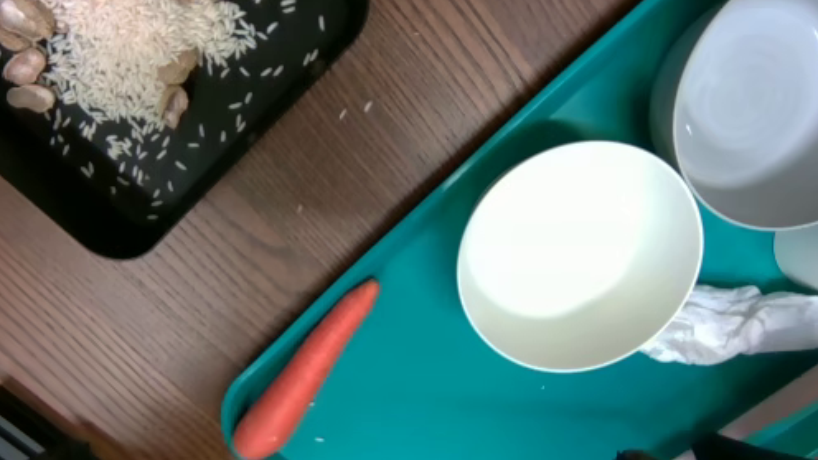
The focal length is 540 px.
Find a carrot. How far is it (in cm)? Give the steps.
Pixel: (271, 421)
Opposite edges: (243, 457), (378, 284)
Size in the image = √((378 − 243)² + (457 − 284)²) = 219 px
Real size ≈ 13.3 cm
Distance from the camera = focal length × real size / size in the image = 540 × 13.3 / 219 = 32.8 cm
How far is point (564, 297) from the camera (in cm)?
30.7
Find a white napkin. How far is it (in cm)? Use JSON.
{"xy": [733, 322], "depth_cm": 30.7}
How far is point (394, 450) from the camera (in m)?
0.359
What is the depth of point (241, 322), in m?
0.328
